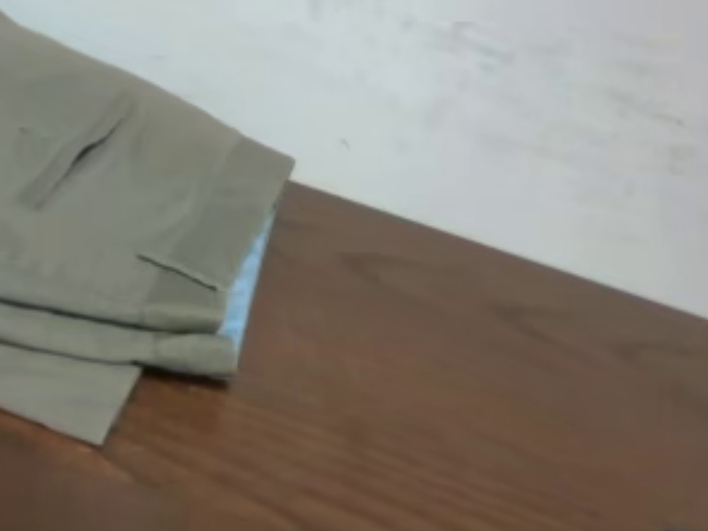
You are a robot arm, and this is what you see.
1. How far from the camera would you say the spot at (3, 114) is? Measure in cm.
42.1 cm
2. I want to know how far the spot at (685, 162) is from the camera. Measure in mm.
598 mm
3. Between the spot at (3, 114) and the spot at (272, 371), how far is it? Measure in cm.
20.9 cm
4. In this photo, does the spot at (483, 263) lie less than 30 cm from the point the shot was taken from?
no
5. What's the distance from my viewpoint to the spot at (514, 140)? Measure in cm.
59.1 cm
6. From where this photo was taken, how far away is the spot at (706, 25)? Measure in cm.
55.3 cm
